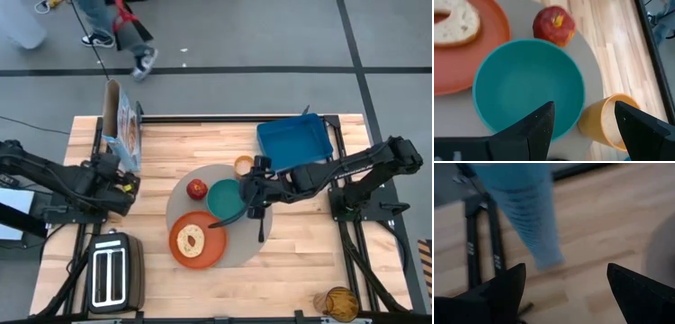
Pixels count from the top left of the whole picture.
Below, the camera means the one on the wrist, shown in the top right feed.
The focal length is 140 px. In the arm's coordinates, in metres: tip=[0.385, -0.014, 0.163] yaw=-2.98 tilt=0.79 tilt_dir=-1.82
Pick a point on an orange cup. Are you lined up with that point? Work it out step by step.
Orange cup: at (607, 120)
Where the gripper would land, going straight down: (543, 121)
Gap right in the picture: about 0.082 m
Gap up in the picture: about -0.002 m
Picture right, in the arm's axes = (cos(yaw), sin(yaw)) = (cos(-2.98), sin(-2.98)) = (-0.987, -0.161)
Picture up, in the arm's axes = (-sin(yaw), cos(yaw)) = (0.161, -0.987)
Move = gap right * picture right + gap up * picture up = 0.082 * (-0.987, -0.161) + (-0.002) * (0.161, -0.987) = (-0.081, -0.011) m
Target = tip + move = (0.385, -0.014) + (-0.081, -0.011) = (0.304, -0.025) m
Length of the move = sqrt((-0.081)^2 + (-0.011)^2) = 0.082 m
Lined up (within 0.02 m)? 0.082 >= 0.02, so no
